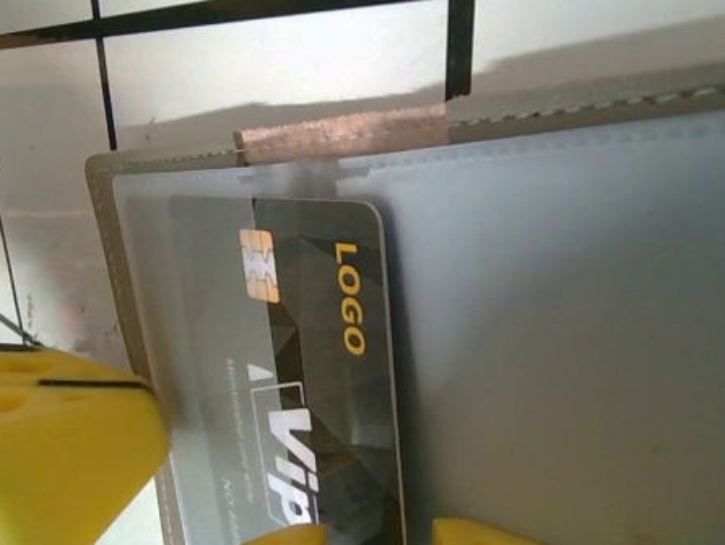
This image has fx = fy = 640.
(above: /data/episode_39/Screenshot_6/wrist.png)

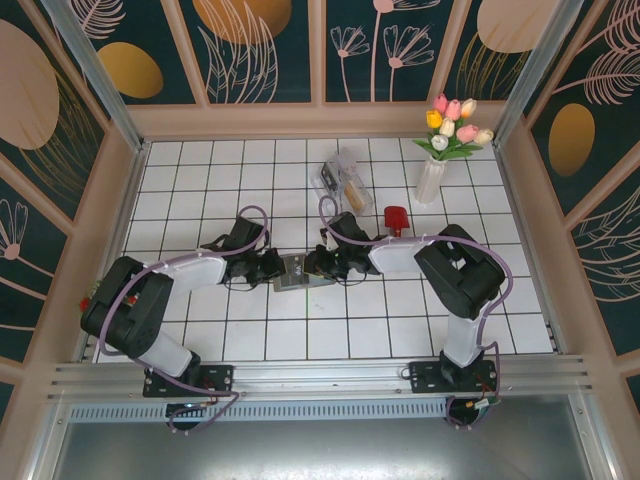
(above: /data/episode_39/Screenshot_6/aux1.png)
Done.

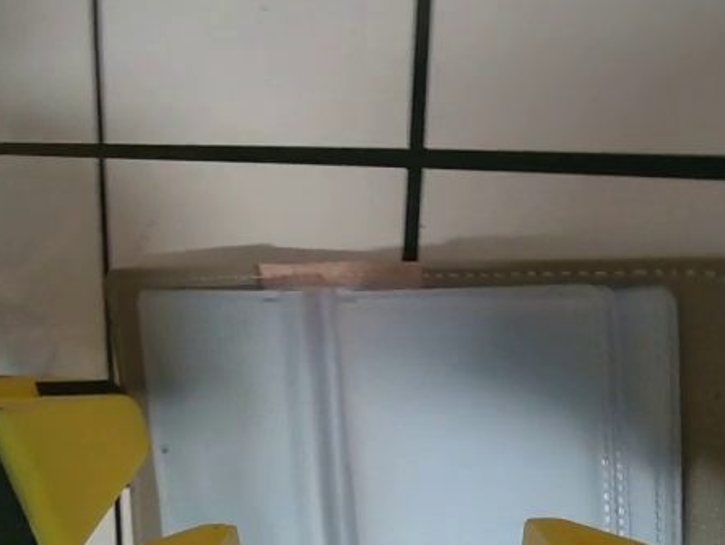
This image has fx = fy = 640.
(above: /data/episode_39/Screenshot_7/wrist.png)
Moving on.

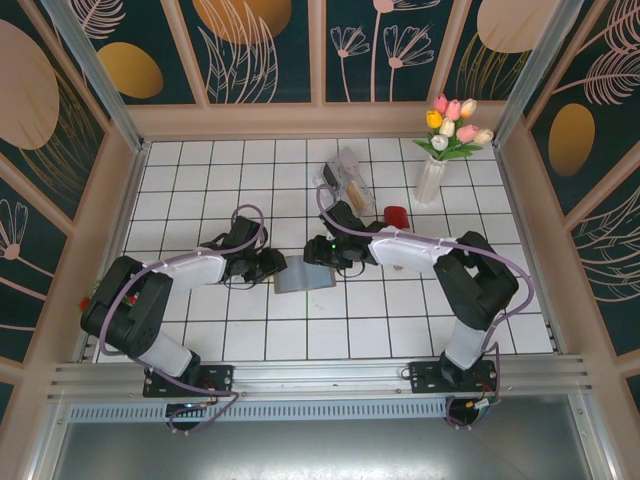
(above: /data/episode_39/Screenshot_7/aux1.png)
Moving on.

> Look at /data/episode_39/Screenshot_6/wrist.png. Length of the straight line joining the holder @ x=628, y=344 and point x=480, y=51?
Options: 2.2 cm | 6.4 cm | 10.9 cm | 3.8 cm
3.8 cm
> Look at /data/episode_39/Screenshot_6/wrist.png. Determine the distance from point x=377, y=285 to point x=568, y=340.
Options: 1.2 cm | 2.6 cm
2.6 cm
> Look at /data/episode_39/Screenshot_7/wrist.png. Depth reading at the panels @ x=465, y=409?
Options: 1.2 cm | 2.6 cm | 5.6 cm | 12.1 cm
12.1 cm
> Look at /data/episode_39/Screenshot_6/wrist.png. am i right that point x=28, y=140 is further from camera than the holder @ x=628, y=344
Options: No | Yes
Yes
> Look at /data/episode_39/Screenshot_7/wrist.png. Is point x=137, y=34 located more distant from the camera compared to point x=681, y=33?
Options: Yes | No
Yes
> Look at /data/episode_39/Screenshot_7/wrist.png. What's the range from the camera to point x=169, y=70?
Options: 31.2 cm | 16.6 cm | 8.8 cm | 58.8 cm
16.6 cm
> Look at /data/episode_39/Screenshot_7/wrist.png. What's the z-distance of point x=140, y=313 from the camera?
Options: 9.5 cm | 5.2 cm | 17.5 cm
17.5 cm
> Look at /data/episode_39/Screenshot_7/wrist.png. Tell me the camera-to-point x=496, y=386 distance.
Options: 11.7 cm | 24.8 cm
11.7 cm
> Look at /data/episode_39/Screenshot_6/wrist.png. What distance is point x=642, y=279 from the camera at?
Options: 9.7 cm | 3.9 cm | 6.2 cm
6.2 cm
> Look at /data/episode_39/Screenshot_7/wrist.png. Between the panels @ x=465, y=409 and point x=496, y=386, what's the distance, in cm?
0.8 cm.
